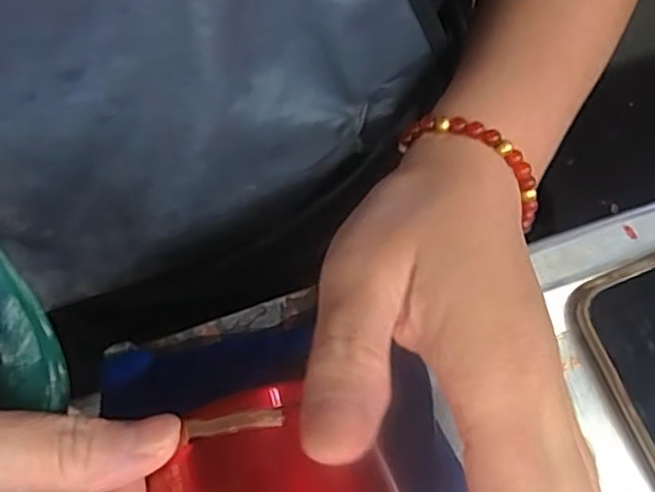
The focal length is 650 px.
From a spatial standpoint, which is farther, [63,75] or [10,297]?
[63,75]

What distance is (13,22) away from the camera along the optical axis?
198mm

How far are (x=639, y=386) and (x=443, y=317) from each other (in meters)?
0.136

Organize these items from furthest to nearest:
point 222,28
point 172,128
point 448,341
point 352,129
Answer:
point 352,129 > point 172,128 > point 222,28 > point 448,341

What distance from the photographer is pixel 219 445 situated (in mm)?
198

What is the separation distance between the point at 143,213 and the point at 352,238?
104 millimetres

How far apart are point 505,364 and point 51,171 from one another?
0.579ft

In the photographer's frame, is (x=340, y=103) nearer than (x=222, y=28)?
No

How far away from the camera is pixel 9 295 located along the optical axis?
0.197 metres

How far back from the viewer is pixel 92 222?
269 mm

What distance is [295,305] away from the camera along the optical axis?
0.919ft

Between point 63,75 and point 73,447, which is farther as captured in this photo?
point 63,75

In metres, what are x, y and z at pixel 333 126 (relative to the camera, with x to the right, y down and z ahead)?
(0.002, -0.047, 0.256)

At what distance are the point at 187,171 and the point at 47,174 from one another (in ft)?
0.170

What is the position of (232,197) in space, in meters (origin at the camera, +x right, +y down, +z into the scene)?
(-0.038, -0.019, 0.259)

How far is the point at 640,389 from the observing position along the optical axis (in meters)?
0.268

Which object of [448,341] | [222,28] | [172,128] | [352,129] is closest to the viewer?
[448,341]

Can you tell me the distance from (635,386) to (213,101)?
20.3 centimetres

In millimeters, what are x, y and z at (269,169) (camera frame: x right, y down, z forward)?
(-23, -30, 256)

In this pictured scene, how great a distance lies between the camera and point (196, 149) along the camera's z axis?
9.51 inches

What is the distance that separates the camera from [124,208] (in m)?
0.263

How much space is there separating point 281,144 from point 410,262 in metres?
0.087

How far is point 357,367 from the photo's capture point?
0.161 m
